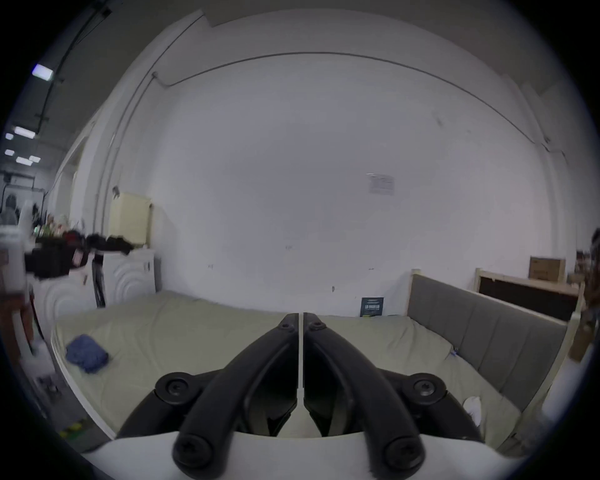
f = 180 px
Identify the one closer to the camera: the spot at (182, 346) or the spot at (233, 286).
=> spot at (182, 346)
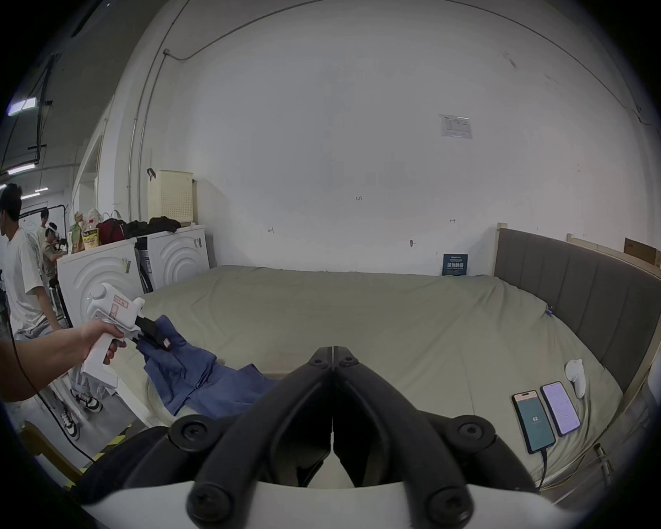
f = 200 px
Identify the one closer to the camera: the spot at (222, 196) or the spot at (480, 114).
=> spot at (480, 114)
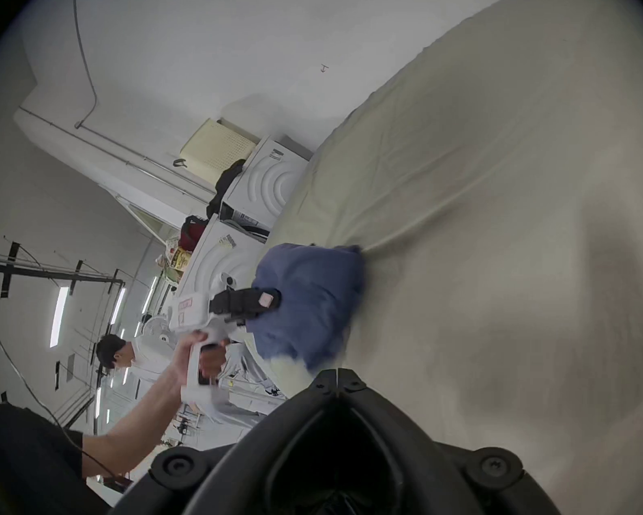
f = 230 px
Identify the one closer to the camera: the spot at (290, 203) or the spot at (294, 171).
=> spot at (290, 203)
